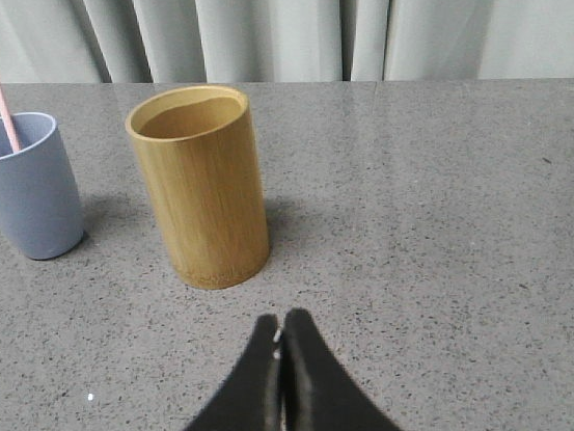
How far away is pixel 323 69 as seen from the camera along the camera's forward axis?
66.7 cm

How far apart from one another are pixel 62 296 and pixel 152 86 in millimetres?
402

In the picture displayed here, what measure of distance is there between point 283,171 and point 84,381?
26.6 centimetres

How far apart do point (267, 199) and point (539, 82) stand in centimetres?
37.4

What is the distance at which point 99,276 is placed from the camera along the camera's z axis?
1.332ft

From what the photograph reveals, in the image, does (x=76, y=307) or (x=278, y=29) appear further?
(x=278, y=29)

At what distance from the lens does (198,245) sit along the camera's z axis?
356 millimetres

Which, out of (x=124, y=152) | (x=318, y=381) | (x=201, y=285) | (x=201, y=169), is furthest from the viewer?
(x=124, y=152)

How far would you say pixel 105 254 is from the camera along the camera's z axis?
427 mm

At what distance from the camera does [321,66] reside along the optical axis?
0.665 meters

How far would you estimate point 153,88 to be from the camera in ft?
2.318

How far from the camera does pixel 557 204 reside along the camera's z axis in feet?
1.409

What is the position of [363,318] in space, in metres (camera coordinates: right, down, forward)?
(0.052, 0.070, 0.349)

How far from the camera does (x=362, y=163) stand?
0.508 metres

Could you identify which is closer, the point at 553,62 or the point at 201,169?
the point at 201,169

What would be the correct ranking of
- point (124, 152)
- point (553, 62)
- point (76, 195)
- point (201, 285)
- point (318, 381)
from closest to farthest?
point (318, 381) < point (201, 285) < point (76, 195) < point (124, 152) < point (553, 62)

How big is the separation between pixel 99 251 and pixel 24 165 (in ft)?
0.317

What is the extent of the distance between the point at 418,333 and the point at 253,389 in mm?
275

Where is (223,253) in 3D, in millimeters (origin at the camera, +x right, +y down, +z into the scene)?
(-45, 27, 363)

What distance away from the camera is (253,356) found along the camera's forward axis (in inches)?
3.60

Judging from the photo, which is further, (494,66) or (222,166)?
(494,66)

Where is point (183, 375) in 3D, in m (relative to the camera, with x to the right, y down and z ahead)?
(-0.066, 0.101, 0.325)

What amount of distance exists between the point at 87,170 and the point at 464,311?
401 millimetres
